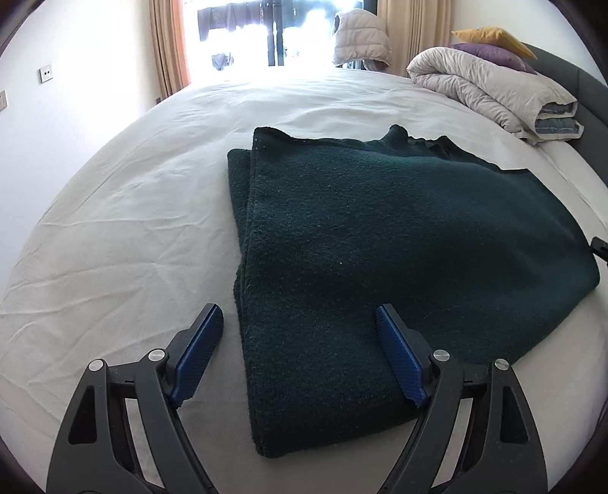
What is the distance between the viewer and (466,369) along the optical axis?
0.199 feet

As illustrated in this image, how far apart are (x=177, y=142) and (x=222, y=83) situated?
0.51 meters

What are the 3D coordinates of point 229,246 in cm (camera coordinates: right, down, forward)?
(-4.1, -0.2, 13.3)

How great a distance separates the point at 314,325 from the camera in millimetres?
92

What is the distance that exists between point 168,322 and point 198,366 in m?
0.04

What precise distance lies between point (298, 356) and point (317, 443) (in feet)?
0.12

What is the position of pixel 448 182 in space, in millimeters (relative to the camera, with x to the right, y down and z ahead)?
(121, -55, 162)

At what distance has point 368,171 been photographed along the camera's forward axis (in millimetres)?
160

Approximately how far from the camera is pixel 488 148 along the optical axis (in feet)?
1.06

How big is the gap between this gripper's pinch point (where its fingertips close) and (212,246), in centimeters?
6.3

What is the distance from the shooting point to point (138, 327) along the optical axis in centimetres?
9.5

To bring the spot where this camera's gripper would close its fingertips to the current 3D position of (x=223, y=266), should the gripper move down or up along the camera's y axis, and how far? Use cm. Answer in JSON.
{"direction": "up", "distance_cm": 2.6}

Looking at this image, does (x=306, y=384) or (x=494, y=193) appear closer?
(x=306, y=384)

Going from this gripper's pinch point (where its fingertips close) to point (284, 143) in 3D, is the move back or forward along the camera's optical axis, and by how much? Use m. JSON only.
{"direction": "forward", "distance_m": 0.055}

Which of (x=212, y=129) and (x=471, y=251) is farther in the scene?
(x=212, y=129)

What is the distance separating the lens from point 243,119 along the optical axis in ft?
0.97

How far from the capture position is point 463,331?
8.9 centimetres

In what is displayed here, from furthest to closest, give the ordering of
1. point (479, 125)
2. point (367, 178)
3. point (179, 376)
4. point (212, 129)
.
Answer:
point (479, 125) > point (212, 129) > point (367, 178) > point (179, 376)

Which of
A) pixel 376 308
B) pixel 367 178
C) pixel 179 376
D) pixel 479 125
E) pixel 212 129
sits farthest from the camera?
pixel 479 125

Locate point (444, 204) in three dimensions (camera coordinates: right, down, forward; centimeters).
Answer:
(10.0, -3.1, 14.1)

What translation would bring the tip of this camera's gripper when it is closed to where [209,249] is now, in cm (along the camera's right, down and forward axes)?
(-5.2, -3.5, 0.1)

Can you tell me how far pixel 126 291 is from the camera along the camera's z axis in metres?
0.11

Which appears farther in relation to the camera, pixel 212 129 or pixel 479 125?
pixel 479 125

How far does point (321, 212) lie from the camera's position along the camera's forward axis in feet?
0.43

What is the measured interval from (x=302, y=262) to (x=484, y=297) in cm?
10.3

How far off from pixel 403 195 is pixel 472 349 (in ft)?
0.34

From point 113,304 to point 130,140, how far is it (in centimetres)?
30.8
